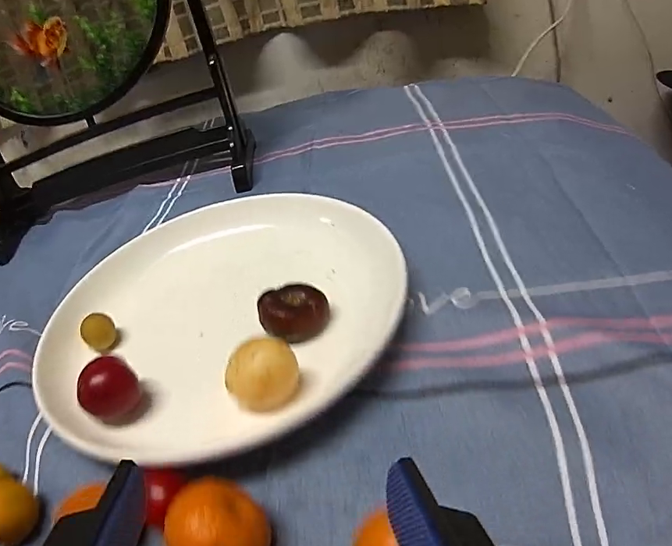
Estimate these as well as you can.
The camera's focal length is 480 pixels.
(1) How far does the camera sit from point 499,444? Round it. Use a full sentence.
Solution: The distance from the camera to point 499,444 is 21 cm.
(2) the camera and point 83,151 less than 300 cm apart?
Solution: yes
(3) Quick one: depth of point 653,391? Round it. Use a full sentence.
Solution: From the viewpoint of this photo, point 653,391 is 20 cm away.
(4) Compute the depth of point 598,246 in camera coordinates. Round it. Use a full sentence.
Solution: In camera coordinates, point 598,246 has a depth of 30 cm.
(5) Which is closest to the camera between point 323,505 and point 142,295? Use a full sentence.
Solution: Of point 142,295 and point 323,505, the one nearer the lens is point 323,505.
